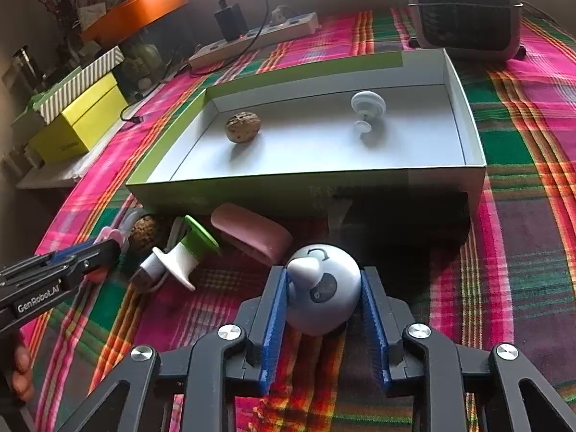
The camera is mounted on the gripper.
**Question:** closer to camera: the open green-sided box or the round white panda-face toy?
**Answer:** round white panda-face toy

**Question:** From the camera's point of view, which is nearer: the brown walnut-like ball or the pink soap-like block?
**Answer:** pink soap-like block

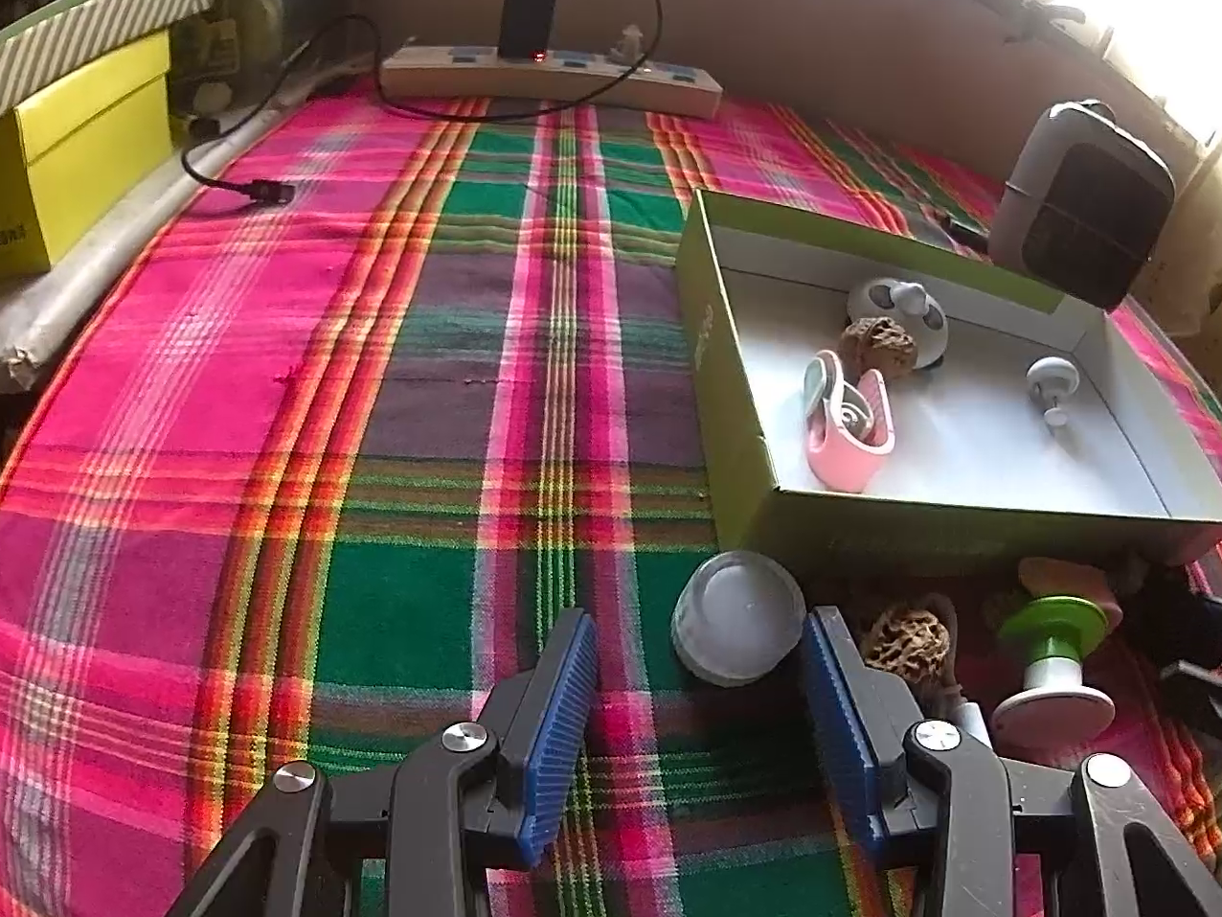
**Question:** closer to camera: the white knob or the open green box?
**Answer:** open green box

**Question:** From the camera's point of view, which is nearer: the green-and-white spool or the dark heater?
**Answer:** green-and-white spool

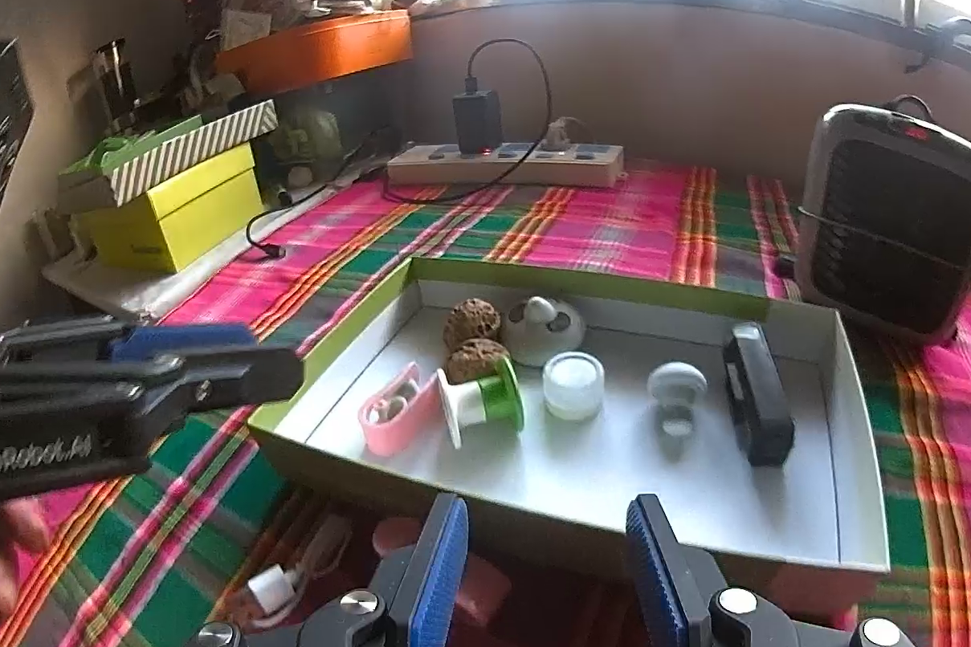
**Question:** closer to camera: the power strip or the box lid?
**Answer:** box lid

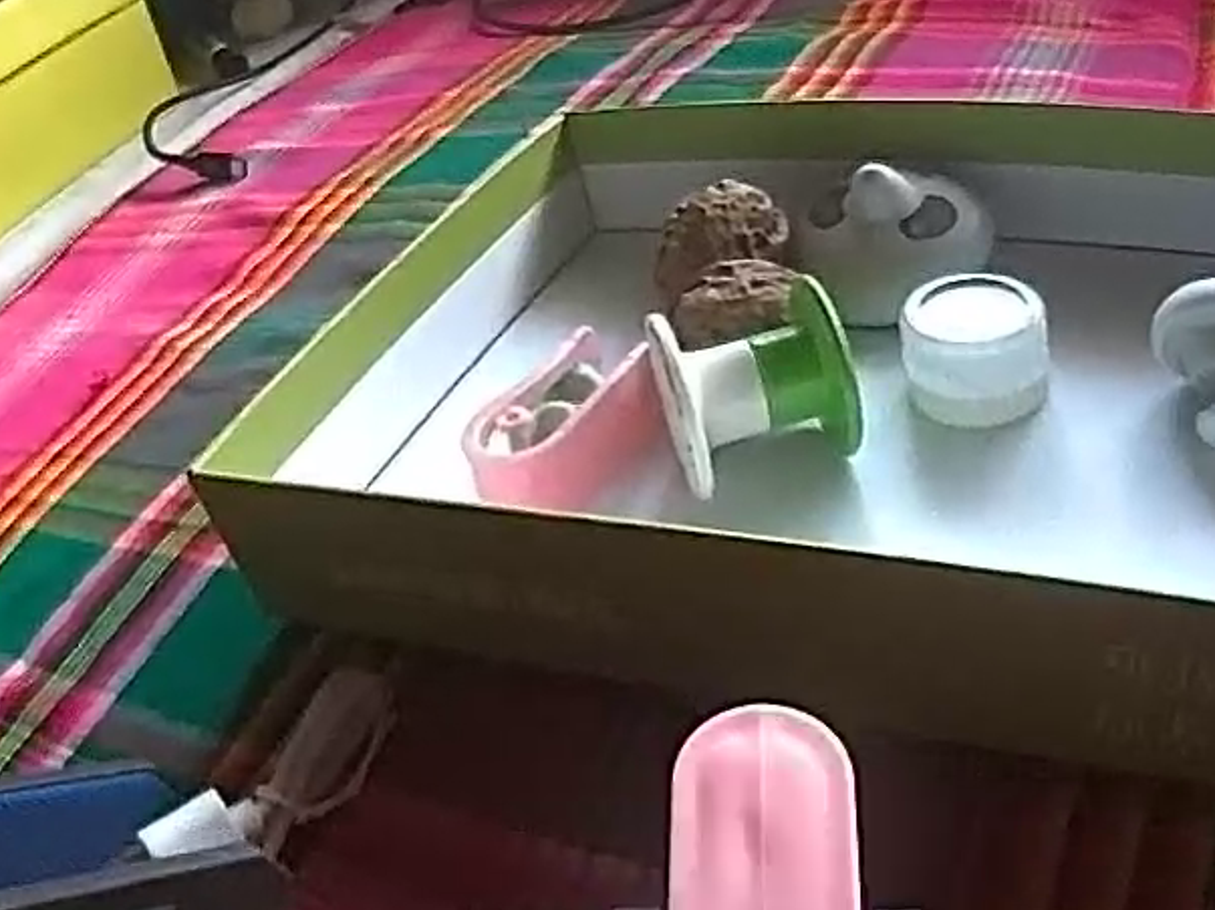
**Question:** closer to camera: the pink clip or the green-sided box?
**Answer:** pink clip

